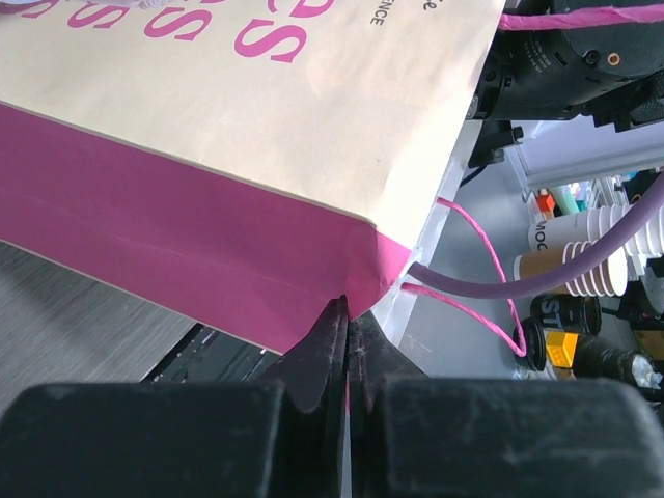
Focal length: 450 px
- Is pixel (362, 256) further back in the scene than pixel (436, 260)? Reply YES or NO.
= NO
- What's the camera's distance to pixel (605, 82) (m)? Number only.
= 0.174
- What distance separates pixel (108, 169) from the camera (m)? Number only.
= 0.149
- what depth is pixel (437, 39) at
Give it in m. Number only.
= 0.140
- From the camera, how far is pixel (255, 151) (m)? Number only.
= 0.127
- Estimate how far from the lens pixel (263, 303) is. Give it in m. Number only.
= 0.166
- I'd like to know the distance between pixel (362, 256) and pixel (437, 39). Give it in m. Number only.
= 0.074
